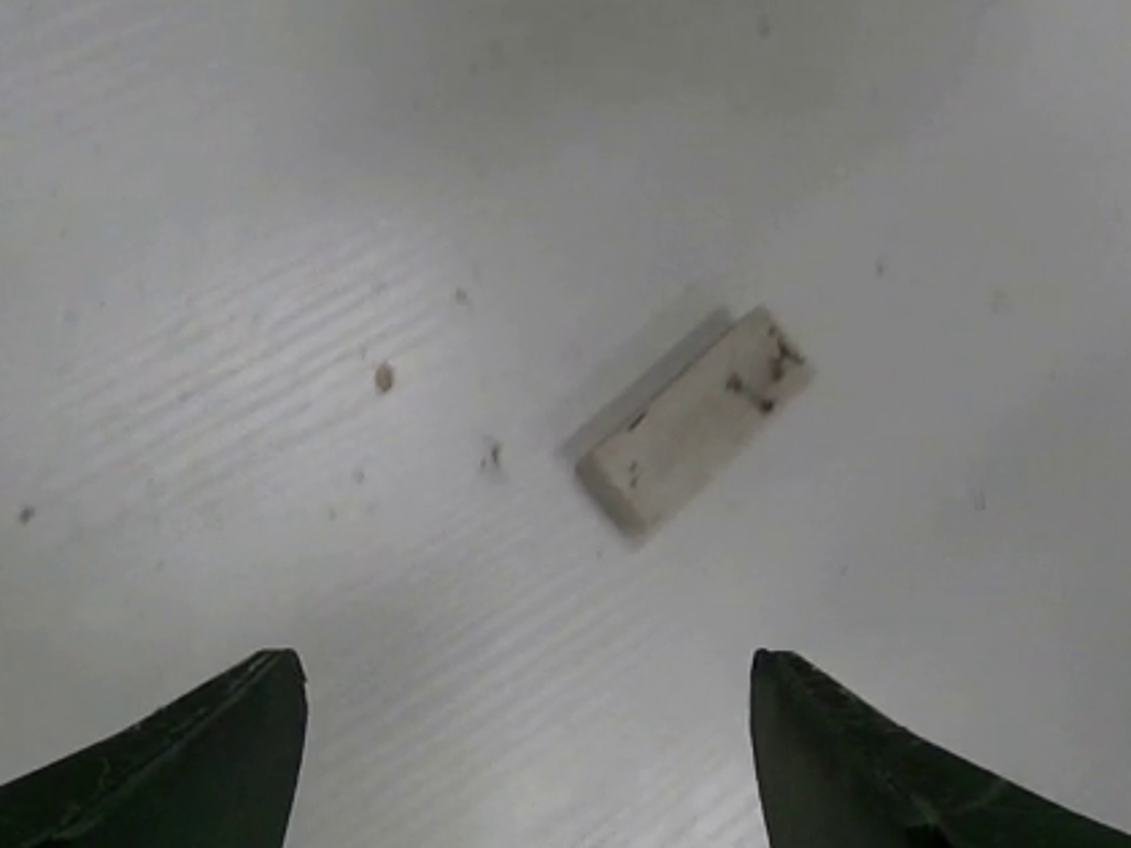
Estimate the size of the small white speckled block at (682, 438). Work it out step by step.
Actual span ≈ 5.5 cm
Edge pixels: (602, 508), (790, 345)
Apparent span = √((790 − 602)² + (508 − 345)²) = 249 px
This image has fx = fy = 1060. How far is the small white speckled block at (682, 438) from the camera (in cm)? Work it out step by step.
Depth = focal length × actual span ÷ apparent span = 1060 × 5.5 ÷ 249 = 23.4 cm
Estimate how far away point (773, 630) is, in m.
0.234
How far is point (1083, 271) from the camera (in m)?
0.275
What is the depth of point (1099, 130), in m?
0.284
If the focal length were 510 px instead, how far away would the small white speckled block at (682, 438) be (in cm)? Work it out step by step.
Depth = focal length × actual span ÷ apparent span = 510 × 5.5 ÷ 249 = 11.3 cm
